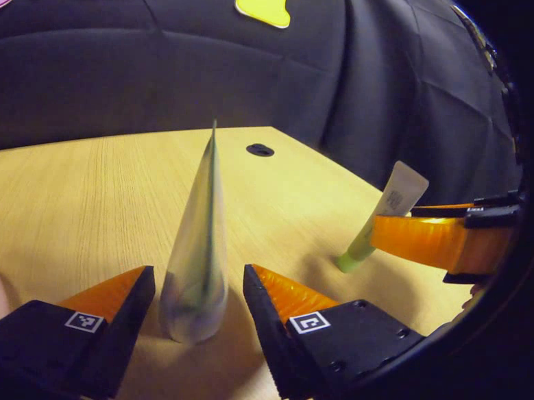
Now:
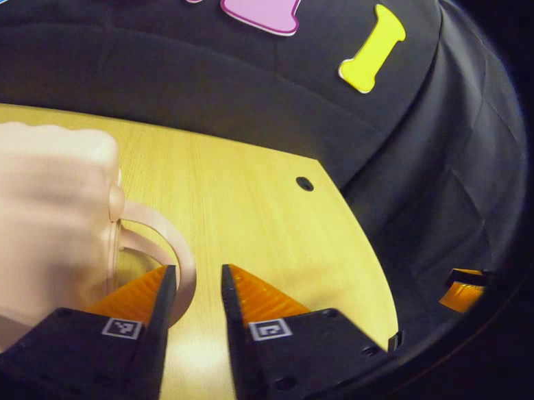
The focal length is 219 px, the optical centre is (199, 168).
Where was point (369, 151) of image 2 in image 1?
[324, 97]
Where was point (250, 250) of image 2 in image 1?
hidden
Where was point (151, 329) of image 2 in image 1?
on the gripper
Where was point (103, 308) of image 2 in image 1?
on the gripper
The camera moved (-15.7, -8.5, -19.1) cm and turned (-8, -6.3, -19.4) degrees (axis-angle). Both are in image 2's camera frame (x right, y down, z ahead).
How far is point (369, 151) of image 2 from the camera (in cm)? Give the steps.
In image 1: (324, 97)
Lens distortion: too large to triangulate
Depth ≈ 65.2 cm
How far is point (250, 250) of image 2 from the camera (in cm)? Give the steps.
In image 1: hidden, so can't triangulate
Depth ≈ 35.1 cm
